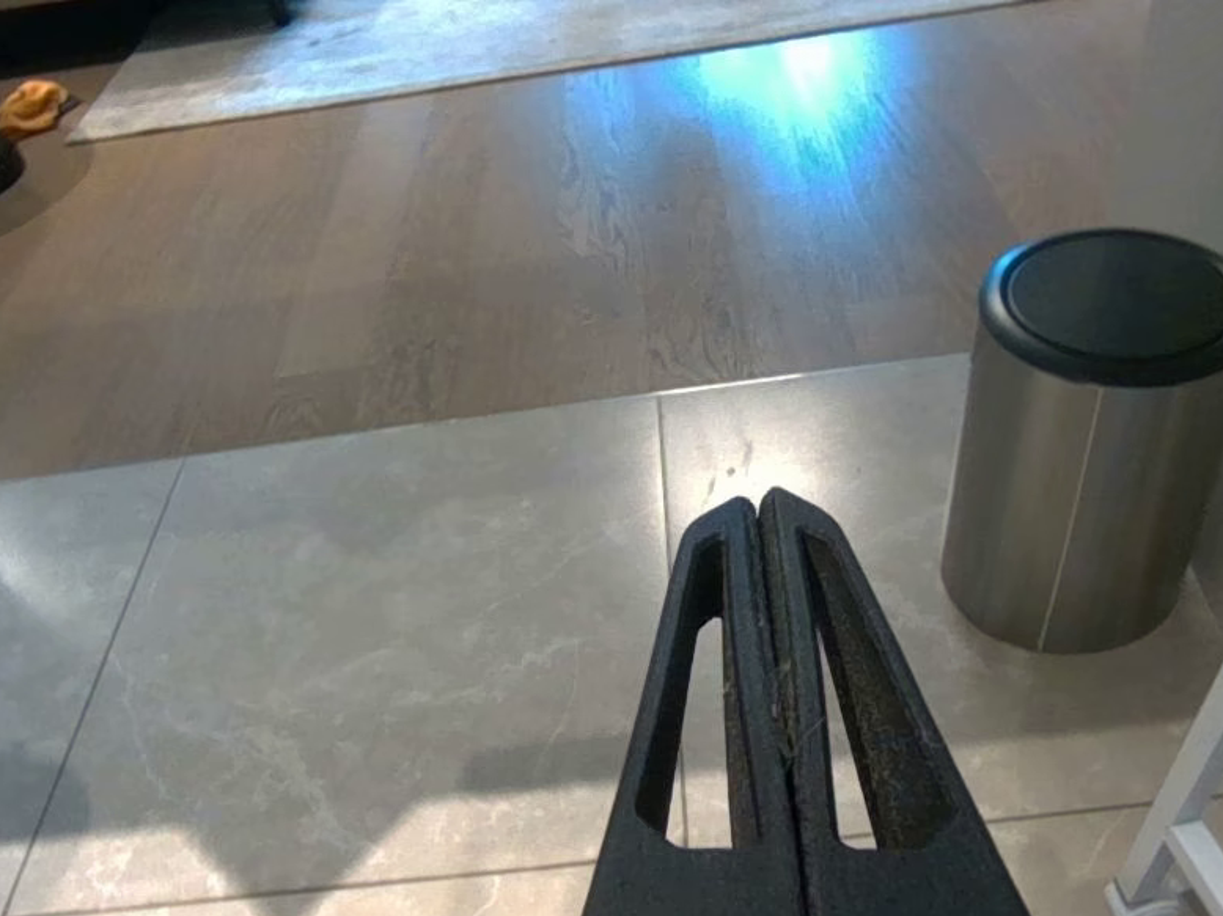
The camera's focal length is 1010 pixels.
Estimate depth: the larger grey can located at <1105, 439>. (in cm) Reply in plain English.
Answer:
Looking through the camera, the larger grey can located at <1105, 439> is about 74 cm away.
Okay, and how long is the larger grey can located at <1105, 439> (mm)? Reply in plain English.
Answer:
The length of the larger grey can located at <1105, 439> is about 361 mm.
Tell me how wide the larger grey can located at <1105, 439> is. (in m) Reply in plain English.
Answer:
For the larger grey can located at <1105, 439>, the width is 0.20 m.
